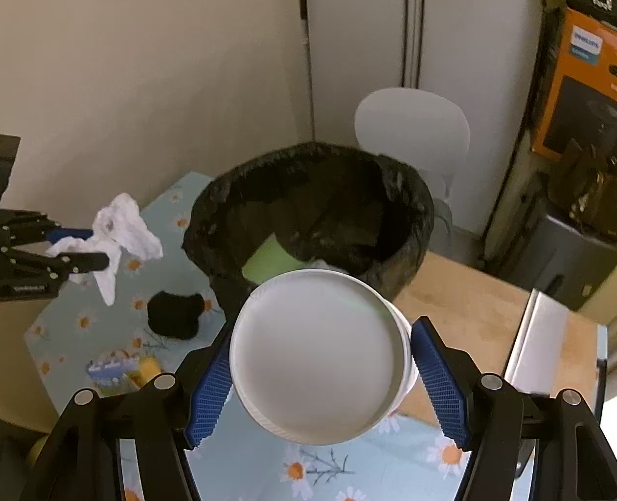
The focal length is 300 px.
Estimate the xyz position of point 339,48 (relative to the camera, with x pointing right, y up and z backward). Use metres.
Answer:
(0.128, 0.912, -1.131)

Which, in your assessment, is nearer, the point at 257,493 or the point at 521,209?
the point at 257,493

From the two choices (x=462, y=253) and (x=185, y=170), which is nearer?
(x=185, y=170)

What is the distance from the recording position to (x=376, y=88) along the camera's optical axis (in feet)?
3.906

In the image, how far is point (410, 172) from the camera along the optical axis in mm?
314

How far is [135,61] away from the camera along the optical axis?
1.636 feet

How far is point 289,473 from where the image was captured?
281mm

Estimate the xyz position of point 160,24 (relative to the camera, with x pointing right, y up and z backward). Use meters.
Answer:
(-0.361, 0.530, -0.497)

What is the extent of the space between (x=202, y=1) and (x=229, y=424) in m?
0.918

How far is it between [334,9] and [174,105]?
889 mm

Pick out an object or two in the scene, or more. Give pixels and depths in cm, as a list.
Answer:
- white paper cup (320,357): 8.5 cm

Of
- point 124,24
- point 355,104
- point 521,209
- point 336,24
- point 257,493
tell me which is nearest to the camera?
point 257,493

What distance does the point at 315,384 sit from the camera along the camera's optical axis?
0.269 ft

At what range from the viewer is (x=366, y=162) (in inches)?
14.46

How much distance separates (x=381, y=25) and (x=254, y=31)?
575 millimetres

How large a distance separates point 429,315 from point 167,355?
0.385 meters

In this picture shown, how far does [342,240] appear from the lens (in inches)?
19.11

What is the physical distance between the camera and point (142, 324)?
17.04 inches
